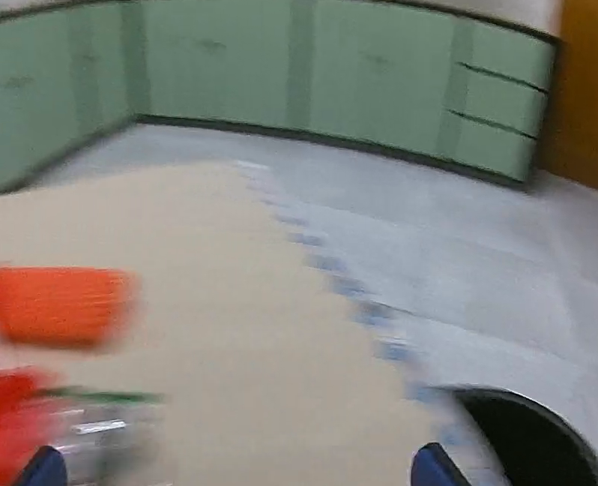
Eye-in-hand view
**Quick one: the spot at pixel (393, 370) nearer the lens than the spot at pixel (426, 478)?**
No

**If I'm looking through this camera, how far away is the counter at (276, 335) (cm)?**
About 31.1 cm

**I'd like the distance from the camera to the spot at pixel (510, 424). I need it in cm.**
About 54.3 cm

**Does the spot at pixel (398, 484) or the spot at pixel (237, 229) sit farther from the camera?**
The spot at pixel (237, 229)

